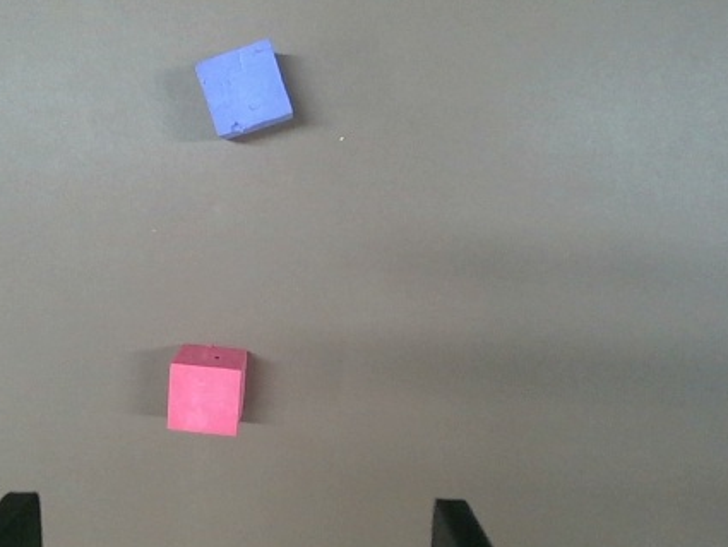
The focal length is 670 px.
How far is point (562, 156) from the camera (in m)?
0.570
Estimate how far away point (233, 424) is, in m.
0.558
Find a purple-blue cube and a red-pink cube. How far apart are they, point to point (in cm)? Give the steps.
Purple-blue cube: pixel (244, 91), depth ≈ 51.0 cm
Red-pink cube: pixel (208, 390), depth ≈ 55.2 cm
Offset across the image ≈ 23.8 cm
Depth offset = 55.2 - 51.0 = 4.2 cm
Total distance = √(offset across the image² + depth offset²) = √(23.8² + 4.2²) = 24.2 cm
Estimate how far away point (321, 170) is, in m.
0.577
